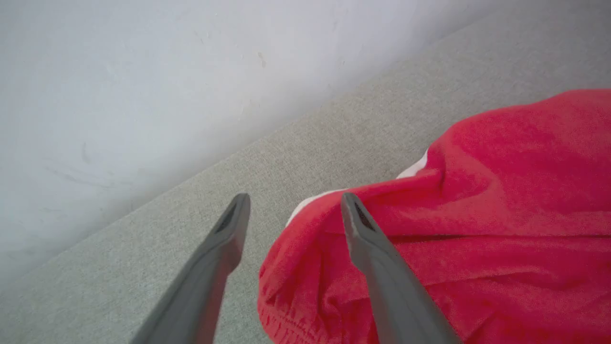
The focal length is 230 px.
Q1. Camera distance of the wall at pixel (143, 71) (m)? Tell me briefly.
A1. About 0.228 m from the camera.

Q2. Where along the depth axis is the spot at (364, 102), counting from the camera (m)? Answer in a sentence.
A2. It's about 0.248 m away.

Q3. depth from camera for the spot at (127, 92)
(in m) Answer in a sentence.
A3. Its depth is about 0.235 m.

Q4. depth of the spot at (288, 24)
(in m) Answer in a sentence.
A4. It's about 0.258 m away.

